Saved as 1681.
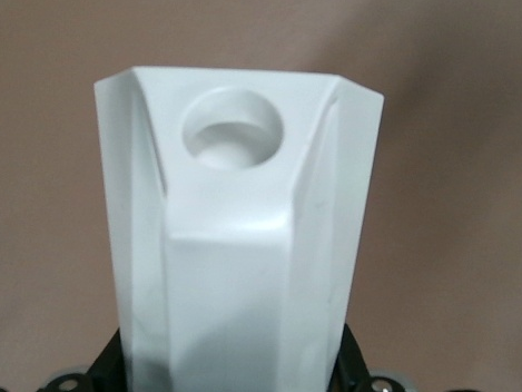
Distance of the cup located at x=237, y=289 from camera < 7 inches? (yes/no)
yes
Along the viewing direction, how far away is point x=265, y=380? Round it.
around 5 inches
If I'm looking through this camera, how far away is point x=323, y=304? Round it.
around 5 inches
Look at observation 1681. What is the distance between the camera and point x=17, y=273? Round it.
around 19 inches
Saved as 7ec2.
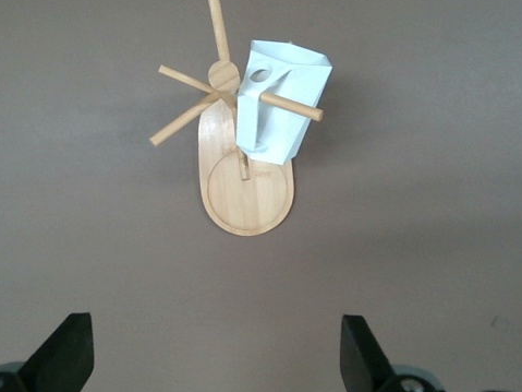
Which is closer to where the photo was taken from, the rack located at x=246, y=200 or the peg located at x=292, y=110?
the peg
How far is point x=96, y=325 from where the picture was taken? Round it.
around 26 inches
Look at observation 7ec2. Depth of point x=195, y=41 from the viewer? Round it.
around 24 inches
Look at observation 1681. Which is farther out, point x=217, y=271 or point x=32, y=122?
point x=32, y=122
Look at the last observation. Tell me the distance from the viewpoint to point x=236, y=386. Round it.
around 27 inches
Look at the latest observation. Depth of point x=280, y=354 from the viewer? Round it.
around 26 inches
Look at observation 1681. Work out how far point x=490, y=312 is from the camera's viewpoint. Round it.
around 23 inches
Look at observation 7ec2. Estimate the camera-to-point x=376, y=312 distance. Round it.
around 26 inches
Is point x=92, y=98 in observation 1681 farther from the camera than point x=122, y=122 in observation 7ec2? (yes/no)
no
